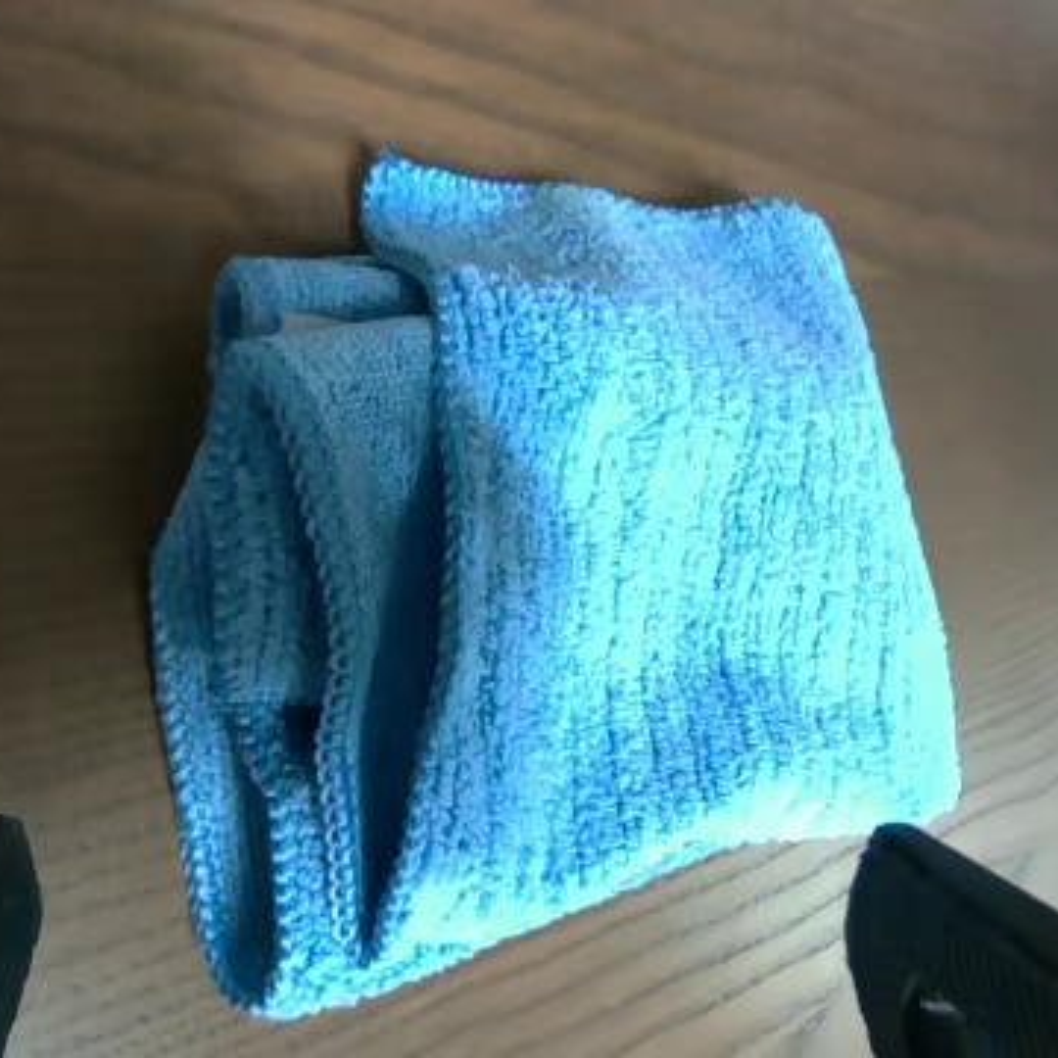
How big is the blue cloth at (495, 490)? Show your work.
Real span ~ 12.6 cm
Edge pixels: (411, 163), (601, 900)
Span in the image = sqrt((601 - 411)**2 + (900 - 163)**2) = 761 px
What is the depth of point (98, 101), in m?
0.146
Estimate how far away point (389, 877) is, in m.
0.128
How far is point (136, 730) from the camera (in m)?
0.141
